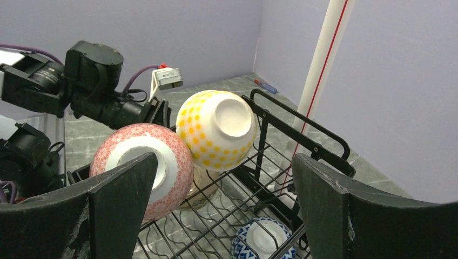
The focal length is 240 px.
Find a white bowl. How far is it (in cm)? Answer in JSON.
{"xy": [215, 118], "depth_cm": 28.6}
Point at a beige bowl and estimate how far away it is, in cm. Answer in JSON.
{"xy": [206, 176], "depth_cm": 46.0}
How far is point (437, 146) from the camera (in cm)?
48.8
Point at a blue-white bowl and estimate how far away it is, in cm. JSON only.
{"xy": [251, 233], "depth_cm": 39.2}
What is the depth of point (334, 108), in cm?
69.6
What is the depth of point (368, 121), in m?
0.613
